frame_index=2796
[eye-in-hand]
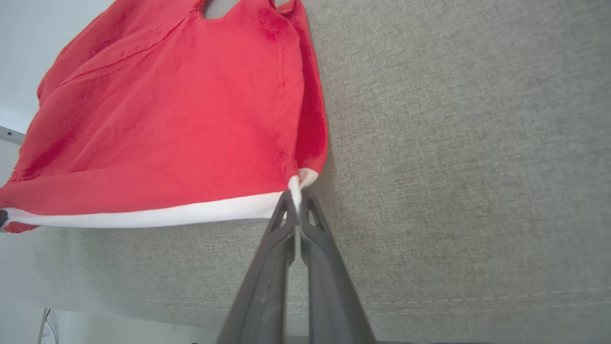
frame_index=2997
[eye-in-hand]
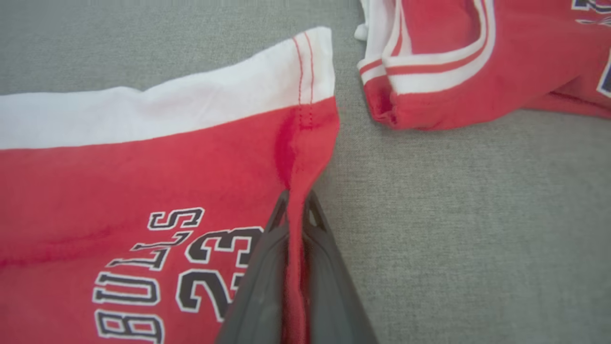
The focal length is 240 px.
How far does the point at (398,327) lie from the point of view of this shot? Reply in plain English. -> Approximately 105 mm.
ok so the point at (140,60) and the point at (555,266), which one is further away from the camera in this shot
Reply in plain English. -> The point at (140,60) is more distant.
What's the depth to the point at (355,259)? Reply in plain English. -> Maybe 114 mm.
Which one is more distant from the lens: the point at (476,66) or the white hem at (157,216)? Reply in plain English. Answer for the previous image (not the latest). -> The more distant is the white hem at (157,216).
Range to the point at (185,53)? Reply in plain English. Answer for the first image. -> About 196 mm.
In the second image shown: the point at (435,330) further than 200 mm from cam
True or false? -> false
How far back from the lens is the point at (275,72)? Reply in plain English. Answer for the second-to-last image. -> The depth is 154 mm.
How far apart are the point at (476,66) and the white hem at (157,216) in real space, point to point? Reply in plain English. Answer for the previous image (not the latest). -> Straight line: 212 mm.
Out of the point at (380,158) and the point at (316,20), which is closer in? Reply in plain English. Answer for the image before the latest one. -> The point at (380,158) is the nearer one.
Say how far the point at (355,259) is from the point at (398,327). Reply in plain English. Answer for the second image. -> 35 mm or so.
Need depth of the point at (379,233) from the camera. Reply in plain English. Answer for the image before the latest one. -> Estimated at 118 mm.
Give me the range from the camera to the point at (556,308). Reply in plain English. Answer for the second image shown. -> Approximately 103 mm.
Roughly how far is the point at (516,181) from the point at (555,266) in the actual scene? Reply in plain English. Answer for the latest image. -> About 45 mm apart.
